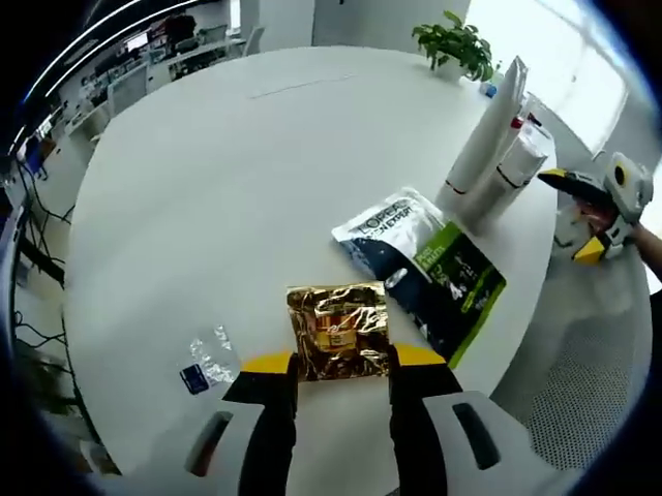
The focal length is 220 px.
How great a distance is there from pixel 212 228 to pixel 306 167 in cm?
12.5

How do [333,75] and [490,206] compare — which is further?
[333,75]

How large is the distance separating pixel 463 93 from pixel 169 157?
946 millimetres

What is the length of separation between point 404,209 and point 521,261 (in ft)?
0.589

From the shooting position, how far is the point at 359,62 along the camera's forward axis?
57.1 centimetres

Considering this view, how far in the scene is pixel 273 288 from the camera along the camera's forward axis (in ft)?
0.561

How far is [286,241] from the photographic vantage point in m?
0.193

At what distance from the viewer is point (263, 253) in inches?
7.31

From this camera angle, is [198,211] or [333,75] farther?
[333,75]

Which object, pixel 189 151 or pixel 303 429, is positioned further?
pixel 189 151

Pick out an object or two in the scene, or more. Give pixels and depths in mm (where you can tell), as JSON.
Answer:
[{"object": "small clear wrapper", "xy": [207, 360]}, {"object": "potted plant", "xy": [455, 41]}, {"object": "upright bottles", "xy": [497, 155], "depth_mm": 153}, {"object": "crinkled gold sachet", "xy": [336, 329], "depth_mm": 128}, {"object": "white table", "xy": [207, 186], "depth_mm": 219}]

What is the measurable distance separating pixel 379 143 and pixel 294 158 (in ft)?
0.407

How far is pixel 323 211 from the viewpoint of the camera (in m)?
0.213

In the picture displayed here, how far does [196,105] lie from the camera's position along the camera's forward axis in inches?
13.25

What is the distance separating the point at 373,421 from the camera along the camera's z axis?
0.126 meters

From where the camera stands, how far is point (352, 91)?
385 millimetres

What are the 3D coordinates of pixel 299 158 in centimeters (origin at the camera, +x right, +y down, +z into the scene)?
(-4.5, -11.0, 25.1)

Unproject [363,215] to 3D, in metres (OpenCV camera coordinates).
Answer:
(0.027, -0.032, 0.213)
